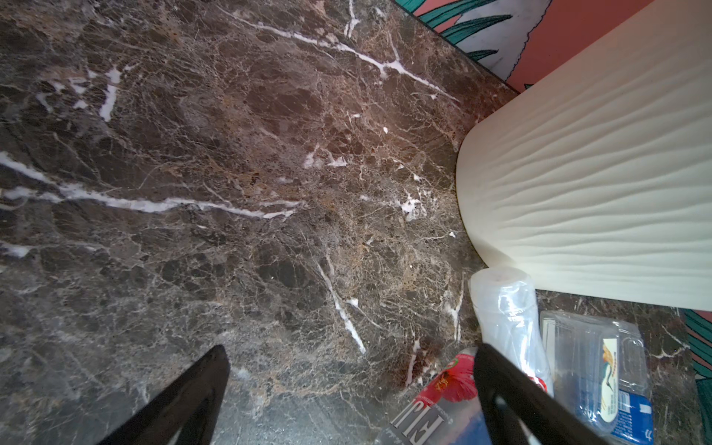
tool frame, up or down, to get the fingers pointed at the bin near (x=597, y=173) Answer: up
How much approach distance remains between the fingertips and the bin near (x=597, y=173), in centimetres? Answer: 11.1 cm
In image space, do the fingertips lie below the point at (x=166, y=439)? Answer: no
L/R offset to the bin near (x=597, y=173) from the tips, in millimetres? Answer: right by 179 mm
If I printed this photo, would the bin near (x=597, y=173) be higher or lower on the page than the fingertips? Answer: higher
